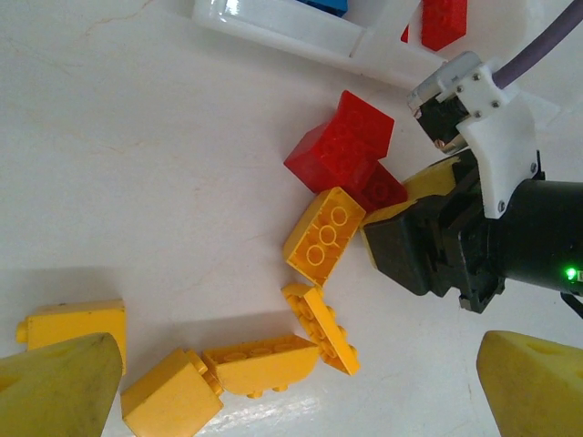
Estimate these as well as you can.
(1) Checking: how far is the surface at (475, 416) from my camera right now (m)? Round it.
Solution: 0.32 m
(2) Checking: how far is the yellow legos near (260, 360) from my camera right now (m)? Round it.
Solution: 0.20 m
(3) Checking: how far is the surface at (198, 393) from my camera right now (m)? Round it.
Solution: 0.18 m
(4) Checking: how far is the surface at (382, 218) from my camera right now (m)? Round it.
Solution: 0.22 m
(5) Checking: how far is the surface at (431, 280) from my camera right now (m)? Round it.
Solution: 0.22 m
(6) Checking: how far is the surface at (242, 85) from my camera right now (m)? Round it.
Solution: 0.24 m
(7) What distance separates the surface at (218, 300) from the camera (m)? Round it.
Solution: 0.22 m
